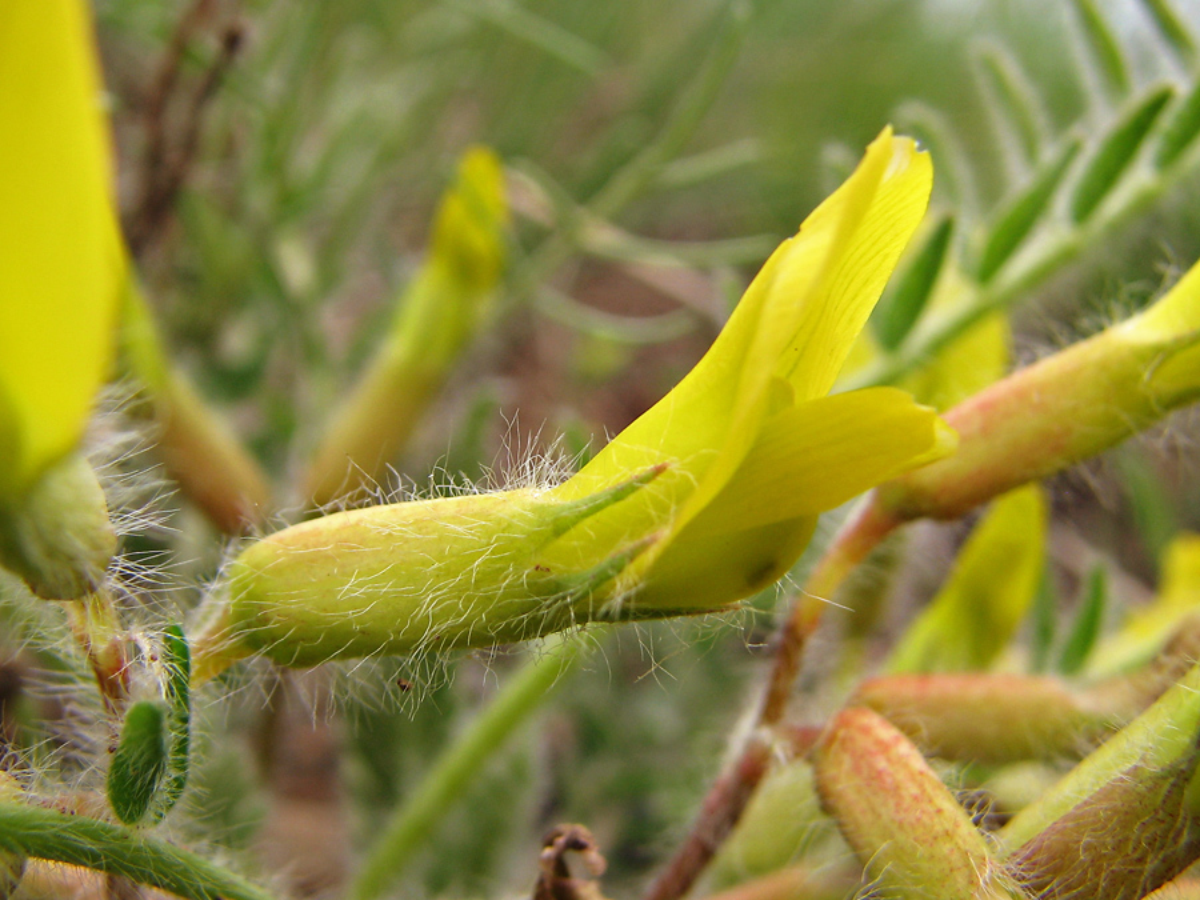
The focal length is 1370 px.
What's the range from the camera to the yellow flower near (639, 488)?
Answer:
3.3 cm
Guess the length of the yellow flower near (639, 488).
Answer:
2.1 cm
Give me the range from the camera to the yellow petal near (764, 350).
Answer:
3.1 cm
